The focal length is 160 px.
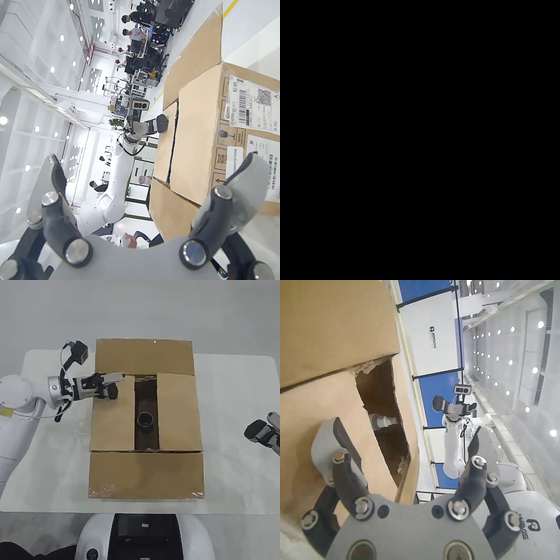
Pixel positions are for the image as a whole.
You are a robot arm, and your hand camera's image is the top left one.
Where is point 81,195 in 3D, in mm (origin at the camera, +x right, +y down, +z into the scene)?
(-2644, 2457, 6857)

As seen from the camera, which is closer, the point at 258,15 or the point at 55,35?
the point at 258,15

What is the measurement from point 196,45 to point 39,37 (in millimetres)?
5948

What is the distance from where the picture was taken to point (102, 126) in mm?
7278

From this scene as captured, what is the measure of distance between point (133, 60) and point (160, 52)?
32.24 inches

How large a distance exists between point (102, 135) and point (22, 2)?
4982 mm

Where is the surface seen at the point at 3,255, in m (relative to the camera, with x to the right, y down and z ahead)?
(-0.306, 0.256, 0.311)

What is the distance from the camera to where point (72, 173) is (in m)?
7.161

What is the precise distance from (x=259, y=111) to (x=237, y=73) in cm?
7.2

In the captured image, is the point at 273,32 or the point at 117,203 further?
the point at 117,203

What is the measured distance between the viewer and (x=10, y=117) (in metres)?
4.462

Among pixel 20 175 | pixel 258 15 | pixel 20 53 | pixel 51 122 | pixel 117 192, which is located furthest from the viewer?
pixel 51 122

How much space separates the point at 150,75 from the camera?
4.632 metres

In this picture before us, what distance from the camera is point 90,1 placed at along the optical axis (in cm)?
545.3

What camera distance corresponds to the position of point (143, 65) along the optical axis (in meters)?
4.416

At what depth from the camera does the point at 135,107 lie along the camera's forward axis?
538mm

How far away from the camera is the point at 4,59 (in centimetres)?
362.5
